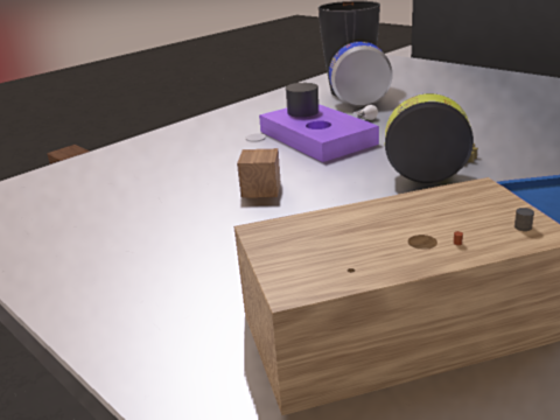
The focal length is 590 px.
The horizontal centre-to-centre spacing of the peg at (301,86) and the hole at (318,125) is 57 millimeters.
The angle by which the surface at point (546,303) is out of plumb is 0°.
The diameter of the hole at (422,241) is 18 millimeters.
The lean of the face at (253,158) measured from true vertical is 88°.
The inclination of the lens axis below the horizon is 27°.
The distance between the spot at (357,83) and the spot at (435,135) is 269 millimeters.
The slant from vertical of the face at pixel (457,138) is 0°.
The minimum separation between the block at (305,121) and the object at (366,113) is 26 millimeters.
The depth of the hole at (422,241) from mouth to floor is 7 millimeters.
